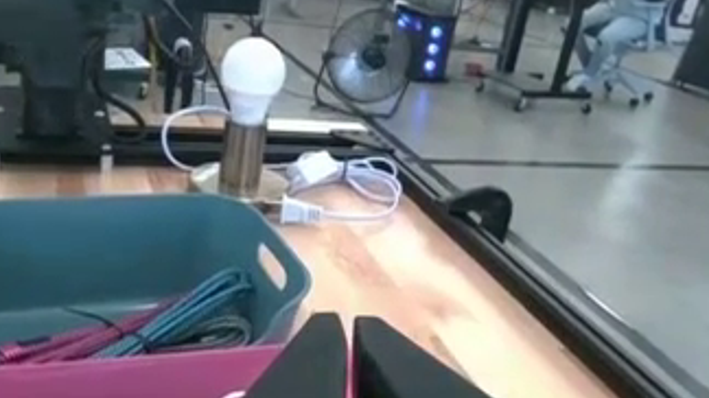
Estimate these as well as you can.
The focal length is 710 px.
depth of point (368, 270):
58.6cm.
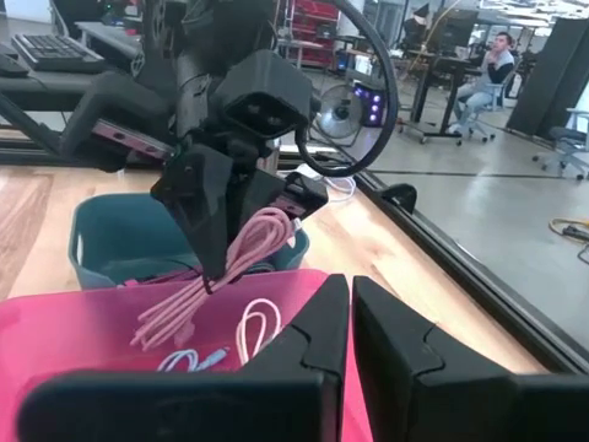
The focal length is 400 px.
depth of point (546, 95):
453.2cm.
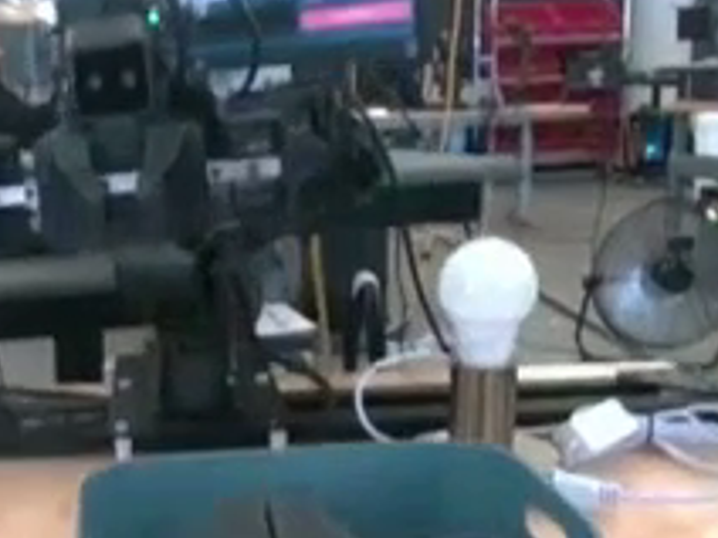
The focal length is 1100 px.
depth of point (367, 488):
51.6cm.
